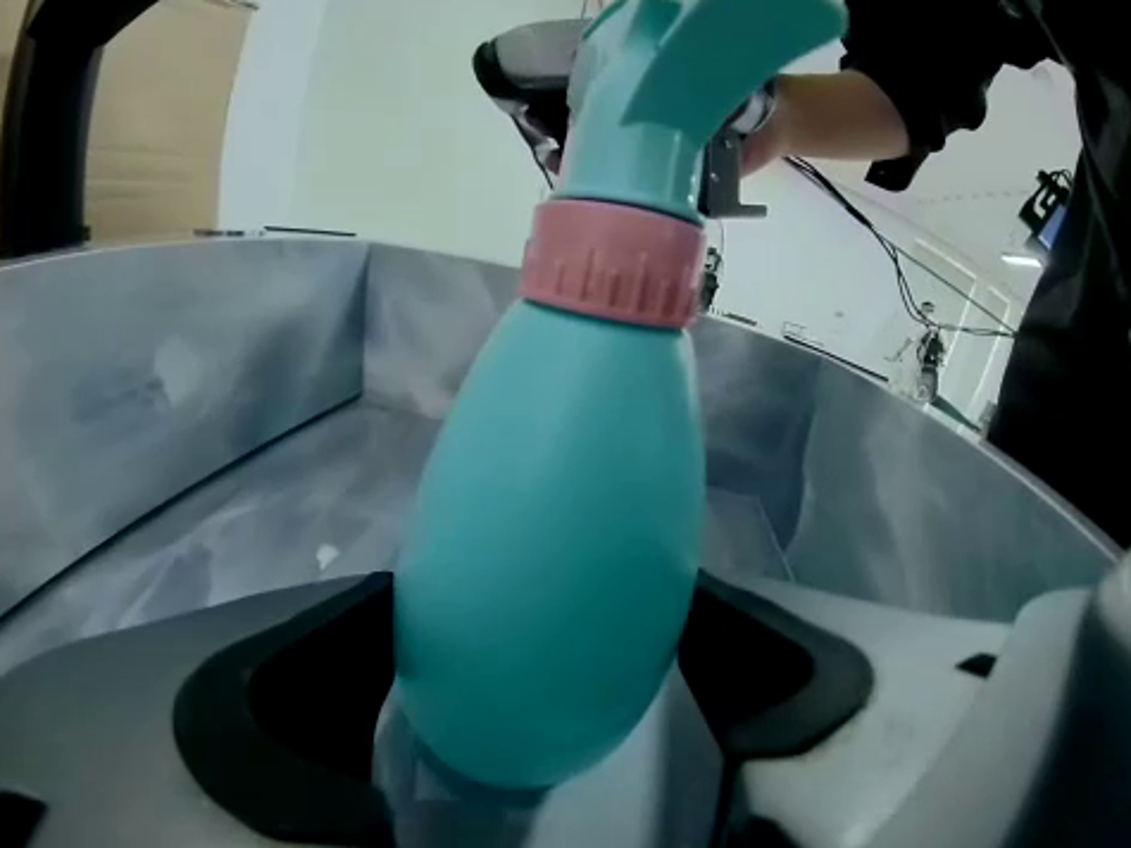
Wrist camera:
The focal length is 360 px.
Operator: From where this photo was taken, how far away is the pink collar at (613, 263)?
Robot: 5.2 cm
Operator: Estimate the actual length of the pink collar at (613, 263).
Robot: 2.9 cm
